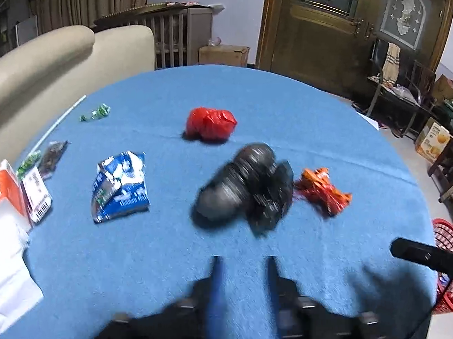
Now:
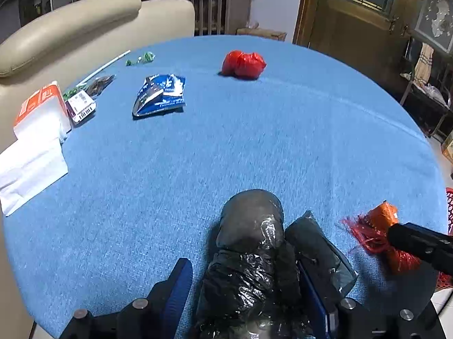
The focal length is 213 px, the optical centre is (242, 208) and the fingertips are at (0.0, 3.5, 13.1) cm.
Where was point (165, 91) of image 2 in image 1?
[124, 177]
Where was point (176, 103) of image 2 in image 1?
[138, 200]
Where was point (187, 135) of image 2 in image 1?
[157, 249]
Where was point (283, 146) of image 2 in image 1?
[267, 246]
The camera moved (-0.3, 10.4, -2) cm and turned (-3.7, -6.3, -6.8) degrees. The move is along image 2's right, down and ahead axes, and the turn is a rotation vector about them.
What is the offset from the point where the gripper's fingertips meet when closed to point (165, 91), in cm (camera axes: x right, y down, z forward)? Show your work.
In image 1: (124, 177)
Lens distortion: too large to triangulate
Estimated depth ≈ 25.8 cm
Right of the camera ≈ -11.0 cm
Down from the camera ≈ -17.0 cm
Offset = (right, down, depth) − fingertips = (-11.0, -17.0, 25.8) − (0.0, 3.5, 13.1) = (-11.0, -20.5, 12.7) cm
Between the fingers? no
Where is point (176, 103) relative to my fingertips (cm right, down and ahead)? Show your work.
In image 1: (138, 200)
Lens distortion: too large to triangulate
Estimated depth ≈ 25.0 cm
Right of the camera ≈ -8.7 cm
Down from the camera ≈ -14.1 cm
Offset = (right, down, depth) − fingertips = (-8.7, -14.1, 25.0) − (0.0, 3.5, 13.1) = (-8.7, -17.6, 11.9) cm
Between the fingers? no
